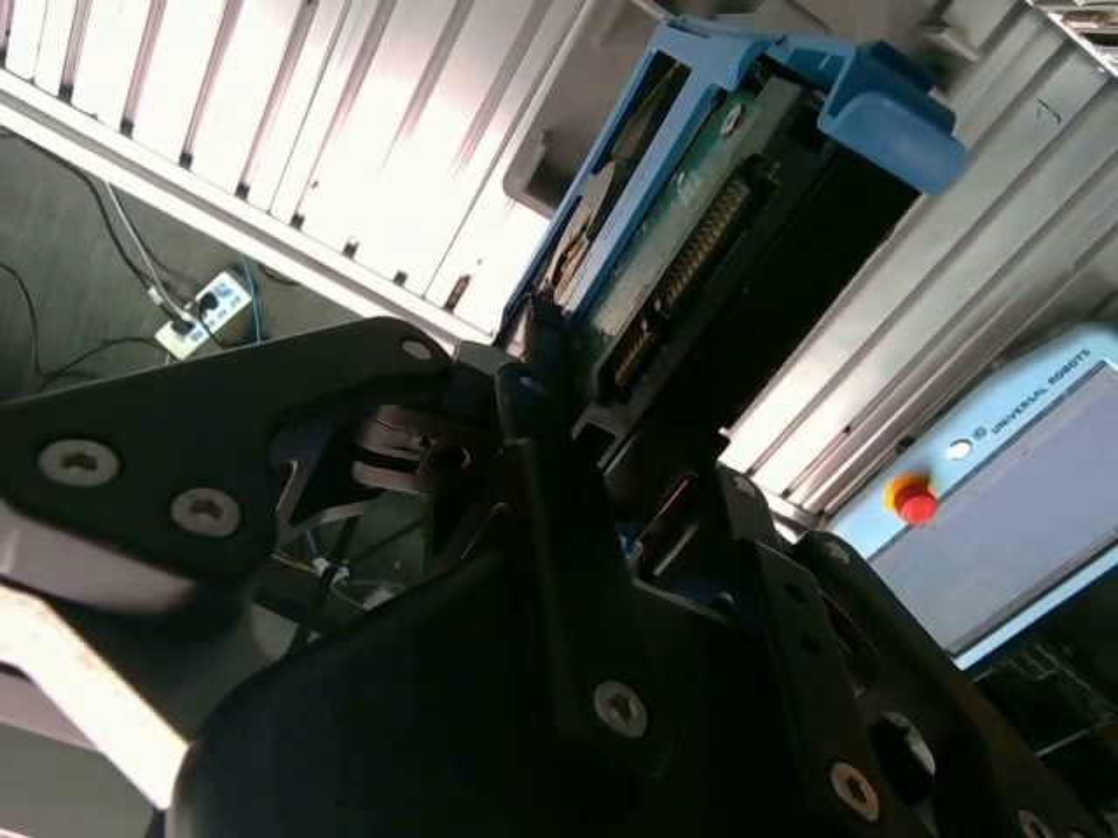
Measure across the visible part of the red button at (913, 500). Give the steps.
Actual span ≈ 3.2 cm
Edges: (901, 488), (932, 519)
Apparent span = sqrt((932 - 901)^2 + (519 - 488)^2) = 44 px
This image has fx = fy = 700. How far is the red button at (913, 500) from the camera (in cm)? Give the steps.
Depth = focal length * actual span / apparent span = 700 * 3.2 / 44 = 50.9 cm
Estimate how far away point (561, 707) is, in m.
0.063
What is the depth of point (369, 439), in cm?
10.5
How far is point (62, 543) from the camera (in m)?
0.061
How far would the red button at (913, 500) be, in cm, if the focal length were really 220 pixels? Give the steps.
Depth = focal length * actual span / apparent span = 220 * 3.2 / 44 = 16.0 cm
